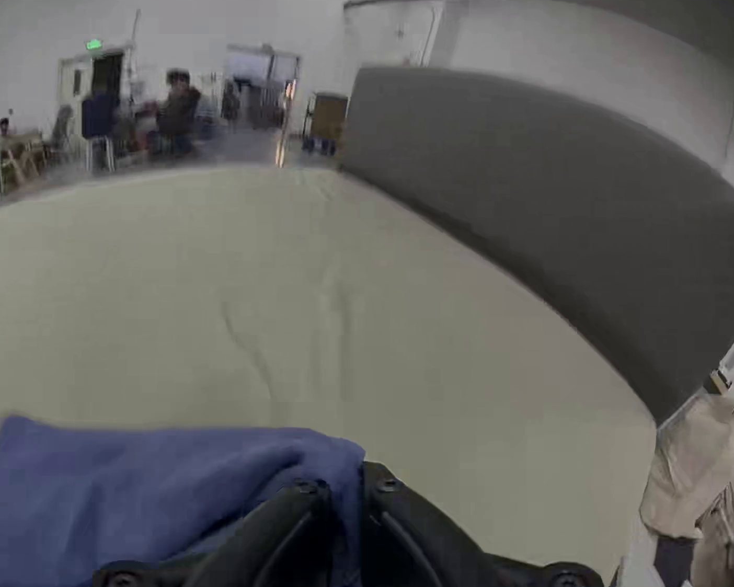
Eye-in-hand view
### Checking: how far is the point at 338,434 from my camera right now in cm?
24.4 centimetres.

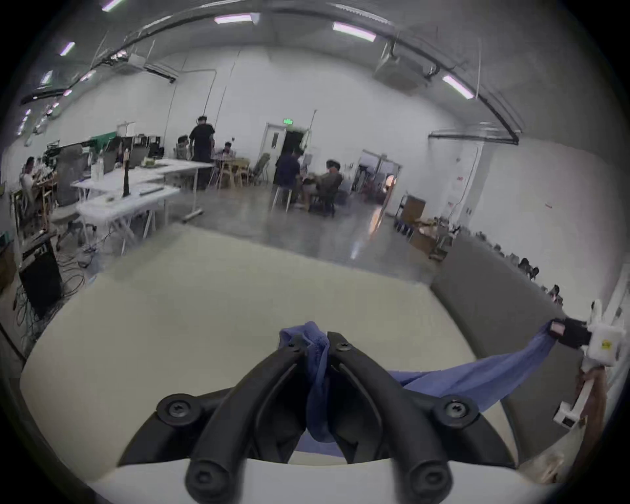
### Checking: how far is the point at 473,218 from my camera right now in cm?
550.7 centimetres.

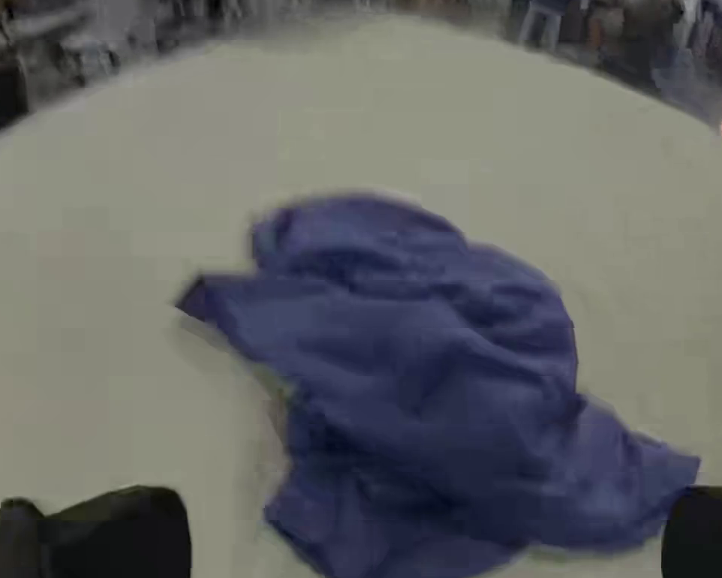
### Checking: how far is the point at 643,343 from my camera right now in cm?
29.2 centimetres.

